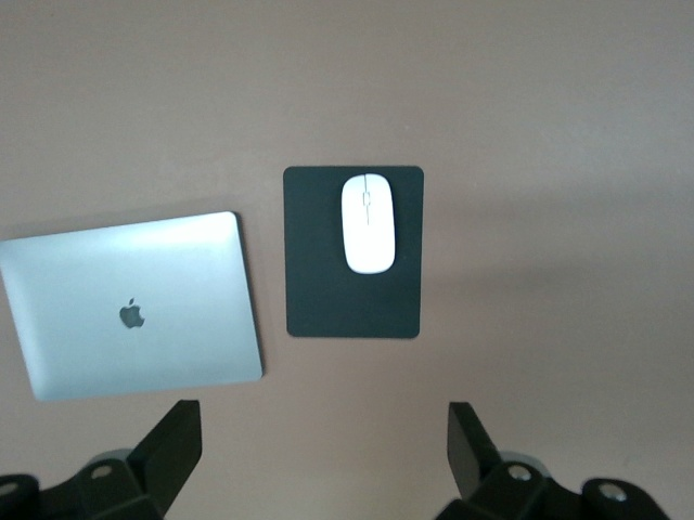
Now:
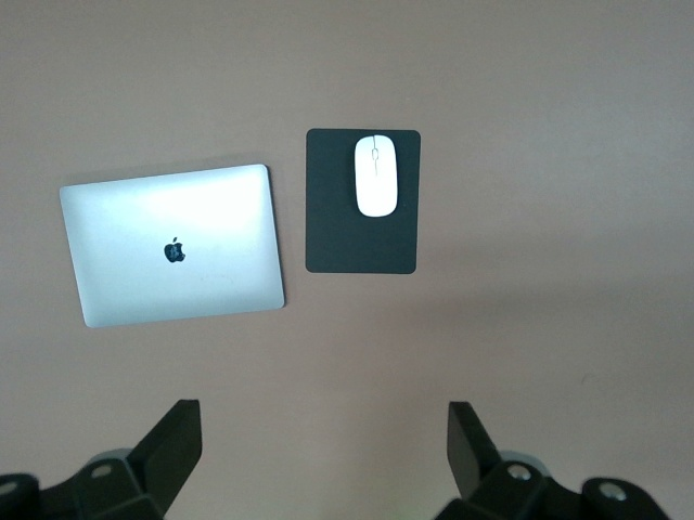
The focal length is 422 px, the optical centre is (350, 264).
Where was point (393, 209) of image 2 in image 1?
[390, 263]
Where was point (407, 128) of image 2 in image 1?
[406, 163]
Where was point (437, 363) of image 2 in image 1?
[447, 442]
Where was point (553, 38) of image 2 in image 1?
[590, 46]
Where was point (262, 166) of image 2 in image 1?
[231, 213]
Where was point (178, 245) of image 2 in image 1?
[135, 308]
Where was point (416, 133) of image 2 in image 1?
[418, 170]
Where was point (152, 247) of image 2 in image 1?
[106, 310]
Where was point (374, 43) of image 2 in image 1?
[364, 60]
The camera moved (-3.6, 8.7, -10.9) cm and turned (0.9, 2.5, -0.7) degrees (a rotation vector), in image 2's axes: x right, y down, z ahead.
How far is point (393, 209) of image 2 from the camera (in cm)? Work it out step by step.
Match in image 1: (390, 263)
Lens distortion: small
Without the rotation = (390, 263) rotated by (-0.9, -2.5, 0.7) degrees = (371, 270)
Shift in y = 270 − 209 = 61 px
Pixels from centre = 270 − 264 = 6 px
Depth = (focal length × move down − pixels from centre × move ahead) / shift = (422 × 8.7 − 6 × (-10.9)) / 61 = (3671.4 − (-65.4)) / 61 = 3736.8 / 61 = 61.3 cm
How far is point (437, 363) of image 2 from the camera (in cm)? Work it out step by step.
Match in image 1: (447, 442)
Lens distortion: small
Without the rotation = (447, 442) rotated by (-0.9, -2.5, 0.7) degrees = (426, 449)
Shift in y = 449 − 363 = 86 px
Pixels from centre = 449 − 264 = 185 px
Depth = (focal length × move down − pixels from centre × move ahead) / shift = (422 × 8.7 − 185 × (-10.9)) / 86 = (3671.4 − (-2016.5)) / 86 = 5687.9 / 86 = 66.1 cm
